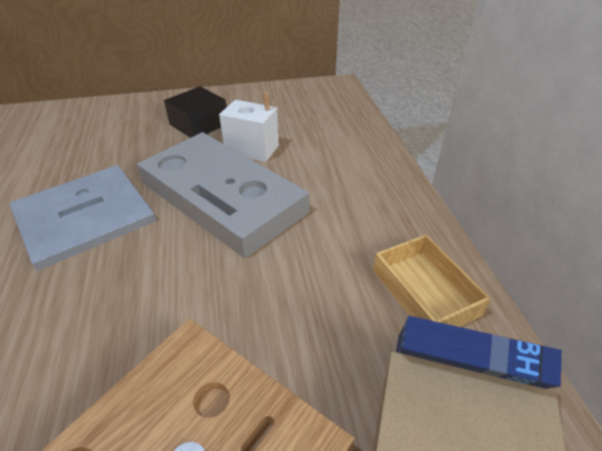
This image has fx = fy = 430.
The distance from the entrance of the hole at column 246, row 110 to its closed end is 1 cm.
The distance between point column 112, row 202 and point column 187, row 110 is 19 cm.
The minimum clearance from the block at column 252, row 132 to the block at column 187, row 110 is 4 cm.
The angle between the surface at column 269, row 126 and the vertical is 0 degrees.
